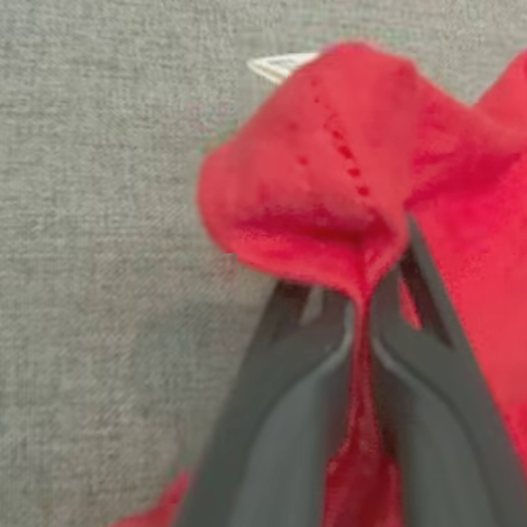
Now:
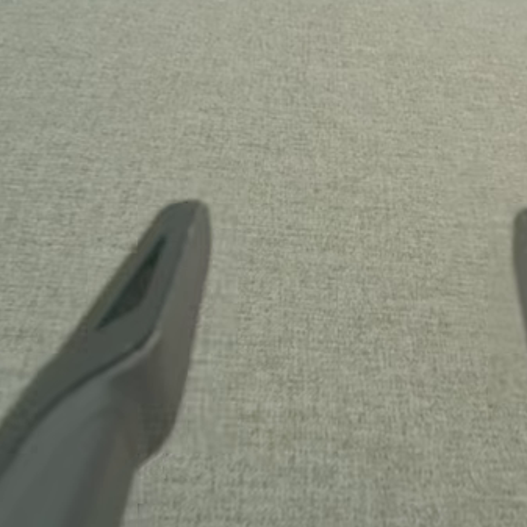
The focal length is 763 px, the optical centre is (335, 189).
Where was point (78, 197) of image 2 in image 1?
out of view
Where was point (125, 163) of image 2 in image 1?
out of view
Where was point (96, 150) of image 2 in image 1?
out of view
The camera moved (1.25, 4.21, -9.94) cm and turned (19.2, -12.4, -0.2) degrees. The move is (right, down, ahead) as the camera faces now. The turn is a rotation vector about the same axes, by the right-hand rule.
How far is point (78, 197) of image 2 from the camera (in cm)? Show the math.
Match in image 1: out of view, so can't triangulate
Estimated depth ≈ 23.0 cm
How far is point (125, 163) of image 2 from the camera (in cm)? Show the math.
Match in image 1: out of view, so can't triangulate
Estimated depth ≈ 24.3 cm
